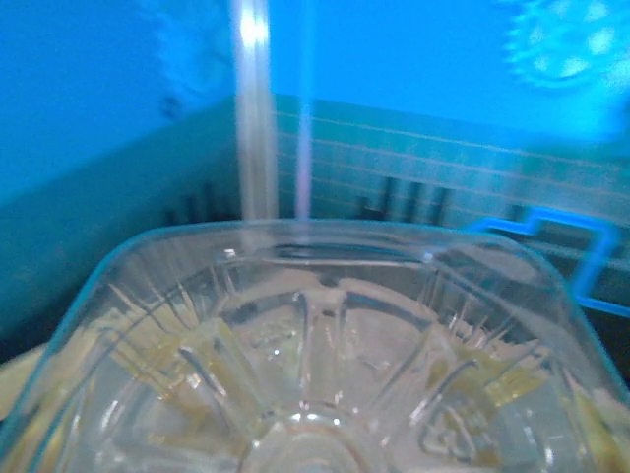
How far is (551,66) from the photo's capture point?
0.465m

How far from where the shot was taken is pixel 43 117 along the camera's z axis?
0.318 m

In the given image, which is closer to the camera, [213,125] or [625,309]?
[213,125]

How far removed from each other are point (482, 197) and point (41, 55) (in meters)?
0.556

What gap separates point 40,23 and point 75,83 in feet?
0.162

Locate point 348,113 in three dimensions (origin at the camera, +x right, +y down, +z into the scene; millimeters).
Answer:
(52, -187, 586)

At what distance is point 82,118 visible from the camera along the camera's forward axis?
1.156 feet

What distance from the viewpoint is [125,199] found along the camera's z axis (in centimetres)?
42.8

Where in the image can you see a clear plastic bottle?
(315, 355)

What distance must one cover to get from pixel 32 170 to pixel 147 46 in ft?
0.575

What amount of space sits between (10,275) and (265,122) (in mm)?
414

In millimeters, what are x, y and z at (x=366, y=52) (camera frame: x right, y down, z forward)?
(72, -255, 531)

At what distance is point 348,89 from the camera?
56.6cm

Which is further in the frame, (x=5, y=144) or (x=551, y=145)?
(x=551, y=145)

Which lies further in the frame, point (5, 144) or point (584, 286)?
point (584, 286)

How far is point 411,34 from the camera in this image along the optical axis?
50.0 centimetres

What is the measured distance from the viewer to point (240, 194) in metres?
0.673

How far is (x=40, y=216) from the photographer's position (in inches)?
13.34
